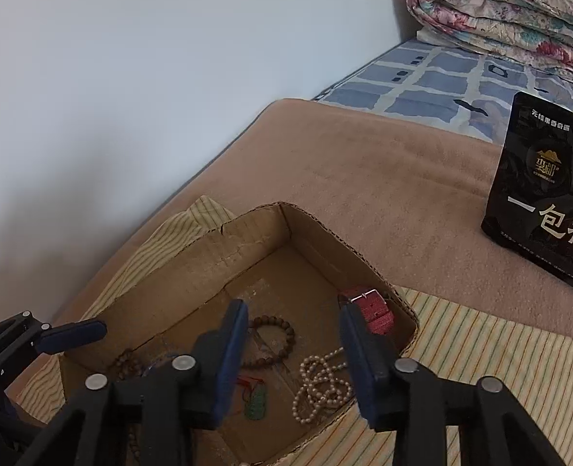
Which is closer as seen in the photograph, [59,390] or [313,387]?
[313,387]

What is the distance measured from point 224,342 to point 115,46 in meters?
0.38

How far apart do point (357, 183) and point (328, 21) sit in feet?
1.48

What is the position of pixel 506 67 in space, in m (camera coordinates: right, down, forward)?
(0.624, -0.468, 0.573)

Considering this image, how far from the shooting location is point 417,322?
0.17 meters

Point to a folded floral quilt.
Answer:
(510, 19)

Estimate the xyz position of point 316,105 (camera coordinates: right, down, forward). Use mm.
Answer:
(53, -224, 490)

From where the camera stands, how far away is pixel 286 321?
9.63 inches

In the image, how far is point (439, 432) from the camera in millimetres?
49

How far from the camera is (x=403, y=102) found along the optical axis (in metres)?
0.50

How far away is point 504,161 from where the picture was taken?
0.691 ft

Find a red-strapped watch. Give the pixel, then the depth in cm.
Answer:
(372, 307), 18.2 cm

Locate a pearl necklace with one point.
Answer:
(319,387)

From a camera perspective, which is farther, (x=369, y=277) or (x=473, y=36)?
(x=473, y=36)

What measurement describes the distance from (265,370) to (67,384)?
177 millimetres

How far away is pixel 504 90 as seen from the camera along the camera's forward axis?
478 mm

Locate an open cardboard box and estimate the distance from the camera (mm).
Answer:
(336, 242), 222 mm

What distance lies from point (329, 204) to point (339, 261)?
0.388ft

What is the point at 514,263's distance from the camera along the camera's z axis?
233mm

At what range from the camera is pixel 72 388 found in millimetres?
182

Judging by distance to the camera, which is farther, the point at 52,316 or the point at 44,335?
the point at 52,316
